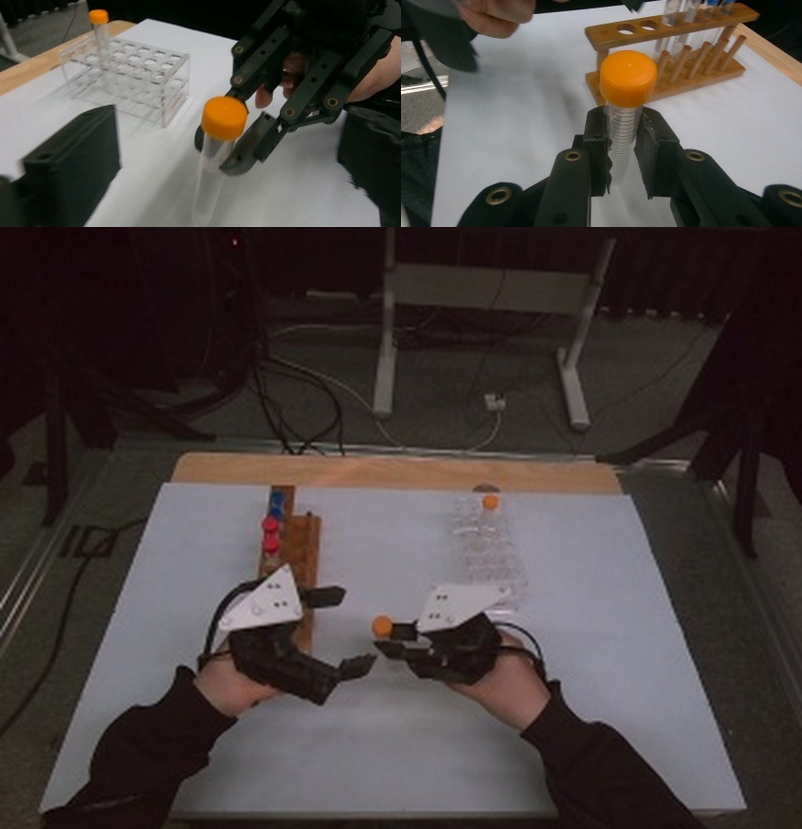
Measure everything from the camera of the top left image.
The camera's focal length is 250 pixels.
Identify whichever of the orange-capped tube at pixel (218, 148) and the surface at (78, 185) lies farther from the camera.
the orange-capped tube at pixel (218, 148)
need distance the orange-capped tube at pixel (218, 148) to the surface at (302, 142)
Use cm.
about 23.8 centimeters
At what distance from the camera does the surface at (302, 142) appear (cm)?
about 33.0 centimeters
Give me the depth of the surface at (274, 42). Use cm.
about 16.3 centimeters
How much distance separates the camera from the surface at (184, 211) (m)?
about 0.250 meters
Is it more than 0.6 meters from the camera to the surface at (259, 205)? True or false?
false
